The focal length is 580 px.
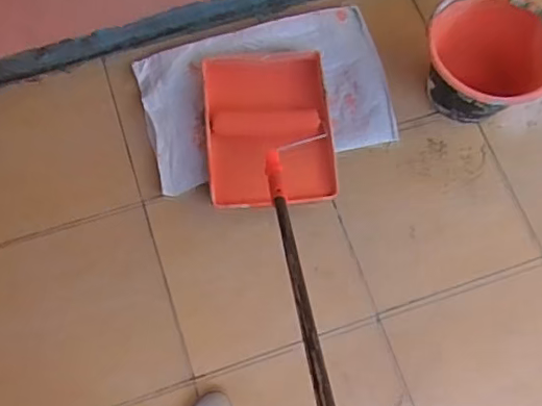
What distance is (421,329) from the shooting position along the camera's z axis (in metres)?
1.20

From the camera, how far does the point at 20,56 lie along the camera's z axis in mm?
1341

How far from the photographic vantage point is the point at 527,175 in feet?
4.37

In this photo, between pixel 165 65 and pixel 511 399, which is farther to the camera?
pixel 165 65

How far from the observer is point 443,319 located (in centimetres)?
121.3

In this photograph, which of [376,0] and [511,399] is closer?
[511,399]

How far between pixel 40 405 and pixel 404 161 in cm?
92.5

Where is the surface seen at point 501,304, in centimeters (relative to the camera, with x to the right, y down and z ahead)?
(48.7, 21.4, 122.4)

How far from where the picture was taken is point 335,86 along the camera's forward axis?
1.37m

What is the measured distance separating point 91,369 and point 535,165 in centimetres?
107.6

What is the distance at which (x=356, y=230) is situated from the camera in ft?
4.14

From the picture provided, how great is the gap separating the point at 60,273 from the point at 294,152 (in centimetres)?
56.4

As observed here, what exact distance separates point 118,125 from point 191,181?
22.2 centimetres

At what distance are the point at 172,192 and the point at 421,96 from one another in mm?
631

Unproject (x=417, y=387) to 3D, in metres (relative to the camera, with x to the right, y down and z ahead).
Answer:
(0.291, 0.368, 1.155)

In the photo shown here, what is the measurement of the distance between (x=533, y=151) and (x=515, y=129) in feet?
0.21

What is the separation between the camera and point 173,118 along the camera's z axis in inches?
52.24

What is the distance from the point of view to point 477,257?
4.136 feet

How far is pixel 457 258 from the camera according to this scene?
1260mm

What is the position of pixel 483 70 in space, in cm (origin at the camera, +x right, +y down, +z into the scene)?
(45.4, -28.5, 124.2)

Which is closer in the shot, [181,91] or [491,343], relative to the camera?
[491,343]
